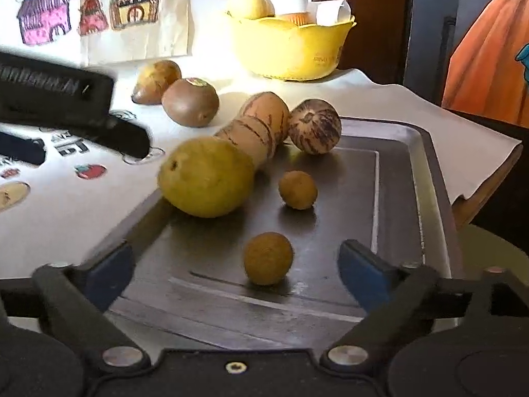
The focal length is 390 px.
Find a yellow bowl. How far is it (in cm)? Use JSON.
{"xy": [273, 48], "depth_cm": 53.3}
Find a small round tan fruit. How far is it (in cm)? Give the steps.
Pixel: (267, 254)
Edge pixels: (263, 233), (273, 285)
Size in pixels = sqrt((273 - 263)^2 + (285 - 233)^2) = 53 px
Actual size: about 2.8 cm
Distance from the camera = focal length * actual size / size in pixels = 390 * 2.8 / 53 = 20.6 cm
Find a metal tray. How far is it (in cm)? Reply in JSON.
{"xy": [381, 192], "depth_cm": 28.3}
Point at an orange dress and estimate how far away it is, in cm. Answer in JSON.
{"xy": [487, 94], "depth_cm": 72.7}
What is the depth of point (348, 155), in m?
0.34
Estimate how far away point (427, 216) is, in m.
0.24
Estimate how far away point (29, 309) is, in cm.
7.3
